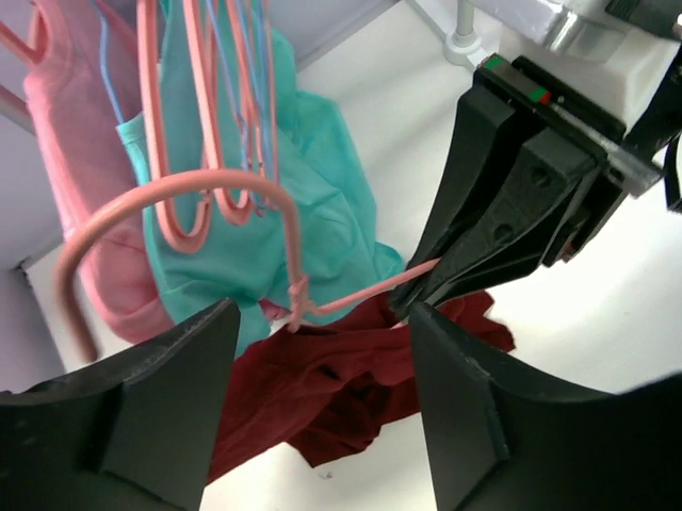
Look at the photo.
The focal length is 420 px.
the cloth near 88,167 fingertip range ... 25.6 cm.
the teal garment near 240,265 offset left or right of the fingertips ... Left: 9.9 cm.
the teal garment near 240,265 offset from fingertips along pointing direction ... 19.9 cm.
